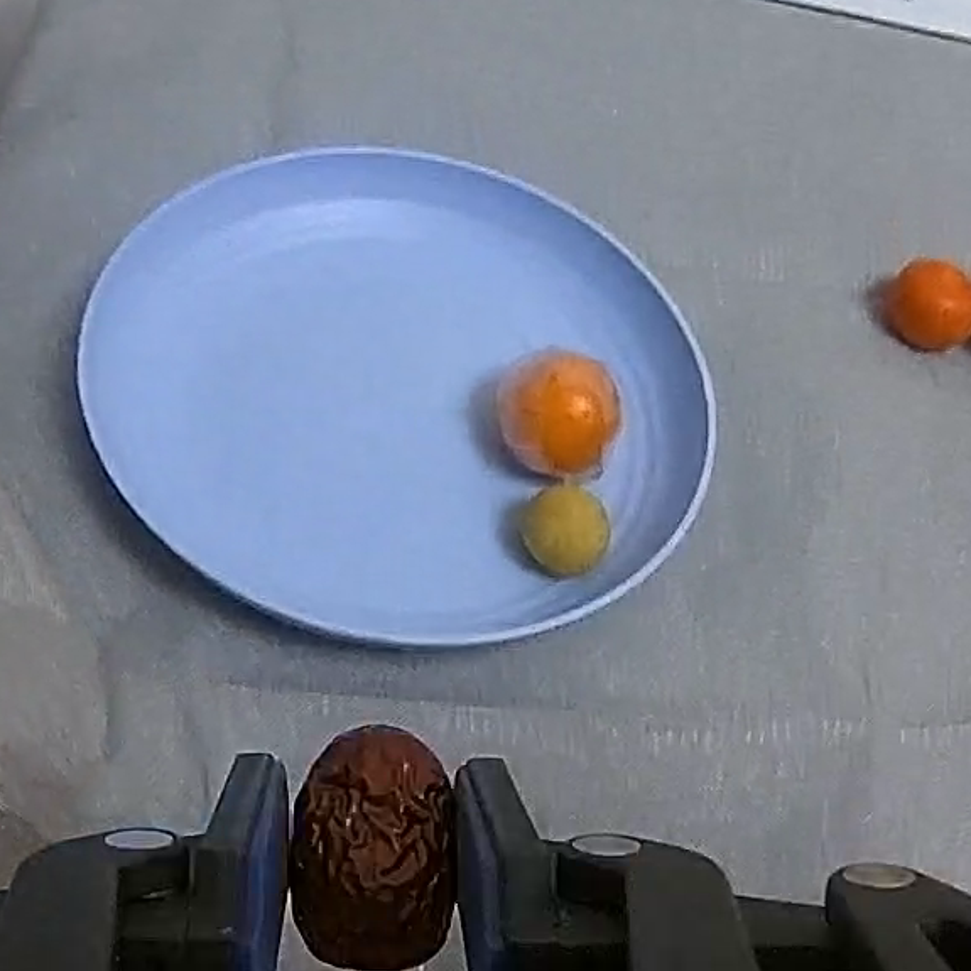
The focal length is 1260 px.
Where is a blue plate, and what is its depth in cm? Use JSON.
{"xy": [247, 368], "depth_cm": 39.2}
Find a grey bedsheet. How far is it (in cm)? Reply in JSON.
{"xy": [838, 639], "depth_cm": 36.7}
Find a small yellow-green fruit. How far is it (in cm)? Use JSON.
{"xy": [563, 529], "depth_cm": 35.7}
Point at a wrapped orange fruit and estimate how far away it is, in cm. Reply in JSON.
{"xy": [559, 414], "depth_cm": 36.6}
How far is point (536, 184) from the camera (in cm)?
47.5
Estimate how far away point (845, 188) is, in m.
0.50
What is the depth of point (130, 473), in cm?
35.2
